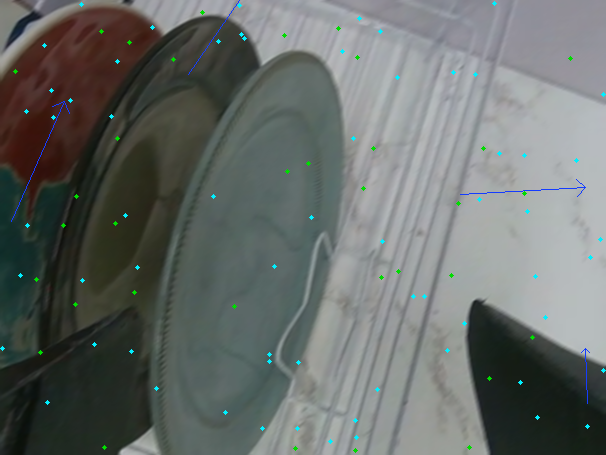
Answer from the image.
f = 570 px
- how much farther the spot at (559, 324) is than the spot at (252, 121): 0.183 meters
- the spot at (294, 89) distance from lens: 0.271 meters
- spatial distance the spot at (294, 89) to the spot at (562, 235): 0.277 meters
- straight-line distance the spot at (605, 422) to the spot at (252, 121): 0.183 meters
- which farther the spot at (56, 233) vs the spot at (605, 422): The spot at (56, 233)
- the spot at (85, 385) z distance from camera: 0.111 meters
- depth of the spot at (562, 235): 0.440 meters
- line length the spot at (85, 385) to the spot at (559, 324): 0.388 meters
